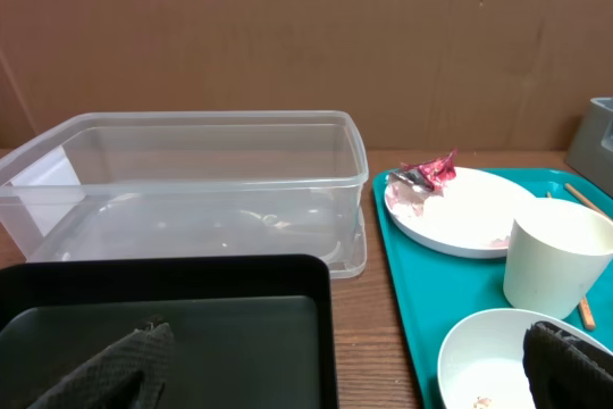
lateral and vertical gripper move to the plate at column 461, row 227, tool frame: Right: 126 millimetres and down: 135 millimetres
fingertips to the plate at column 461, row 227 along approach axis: 295 millimetres
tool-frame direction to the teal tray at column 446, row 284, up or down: Down
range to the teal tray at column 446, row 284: 346 millimetres
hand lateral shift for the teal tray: Right: 90 millimetres
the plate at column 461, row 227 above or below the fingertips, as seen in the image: Above
